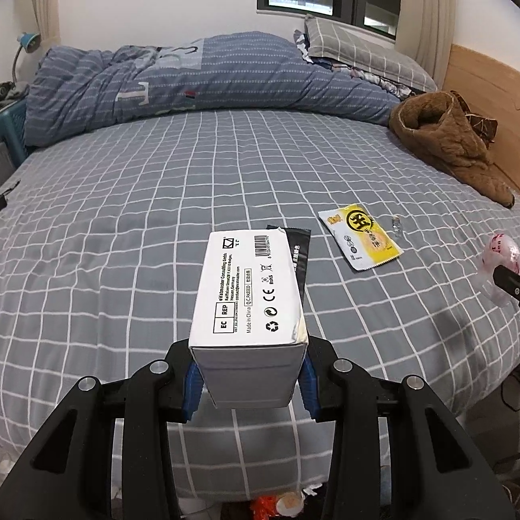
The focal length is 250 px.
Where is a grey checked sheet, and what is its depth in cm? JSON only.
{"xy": [82, 280], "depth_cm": 26.2}
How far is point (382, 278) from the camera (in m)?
0.283
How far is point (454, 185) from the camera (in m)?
0.486
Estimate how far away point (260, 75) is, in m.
0.645
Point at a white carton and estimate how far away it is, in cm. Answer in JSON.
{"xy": [248, 333], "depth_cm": 7.8}
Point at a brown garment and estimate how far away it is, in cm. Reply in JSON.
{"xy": [431, 123], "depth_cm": 52.5}
